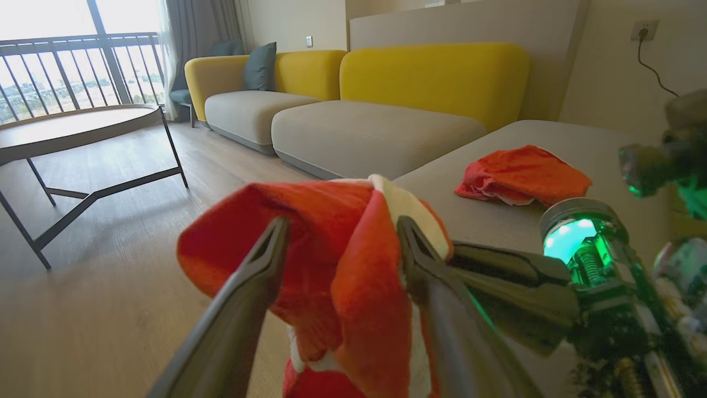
- Give a pixel on the yellow-backed sofa, and its distance along the optical axis in meters. Return JSON.
- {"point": [381, 82], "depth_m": 1.65}
- Please report the distance between the lens and the cloth located at (325, 220). In meters, please. Return JSON.
- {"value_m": 0.11}
- Point (323, 264) — depth, in meters? Return JSON.
- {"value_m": 0.12}
